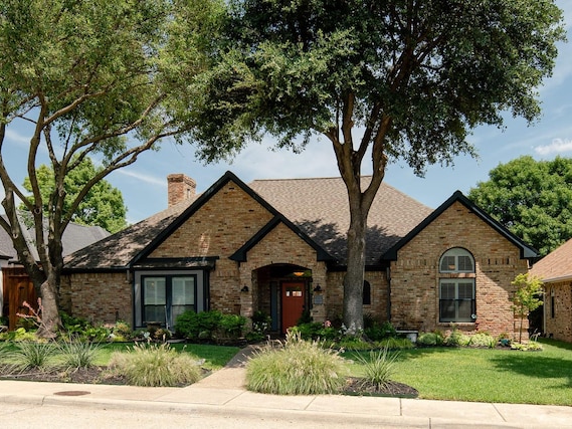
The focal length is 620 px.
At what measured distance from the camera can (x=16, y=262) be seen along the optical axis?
29.1 metres

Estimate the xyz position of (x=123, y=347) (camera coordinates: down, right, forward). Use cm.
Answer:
(398, -488, 1847)

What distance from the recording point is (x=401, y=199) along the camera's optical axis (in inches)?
1017

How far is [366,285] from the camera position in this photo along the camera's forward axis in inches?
864

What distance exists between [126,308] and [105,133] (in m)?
6.57

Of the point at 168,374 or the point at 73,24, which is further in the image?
the point at 73,24

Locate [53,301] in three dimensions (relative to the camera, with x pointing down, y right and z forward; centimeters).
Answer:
(303, -804, 2133)

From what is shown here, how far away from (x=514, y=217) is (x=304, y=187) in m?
19.0

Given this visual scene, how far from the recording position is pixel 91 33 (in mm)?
17094

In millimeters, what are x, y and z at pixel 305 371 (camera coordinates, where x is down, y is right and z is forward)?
(2999, 365, 11807)

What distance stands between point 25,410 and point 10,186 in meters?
12.3

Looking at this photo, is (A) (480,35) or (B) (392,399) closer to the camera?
(B) (392,399)

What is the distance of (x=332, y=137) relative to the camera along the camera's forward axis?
19509mm

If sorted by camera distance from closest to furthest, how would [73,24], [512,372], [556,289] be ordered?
[512,372]
[73,24]
[556,289]

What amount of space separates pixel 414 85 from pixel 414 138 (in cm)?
299

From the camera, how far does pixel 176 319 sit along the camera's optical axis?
2151 centimetres

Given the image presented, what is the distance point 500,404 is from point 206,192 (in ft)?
46.1

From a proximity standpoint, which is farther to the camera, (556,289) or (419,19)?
(556,289)

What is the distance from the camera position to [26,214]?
94.0 ft

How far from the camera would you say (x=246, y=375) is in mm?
12425

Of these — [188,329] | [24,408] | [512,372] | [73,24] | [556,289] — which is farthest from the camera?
[556,289]

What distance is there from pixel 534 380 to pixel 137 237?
16.7 m

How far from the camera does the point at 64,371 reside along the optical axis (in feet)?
43.8
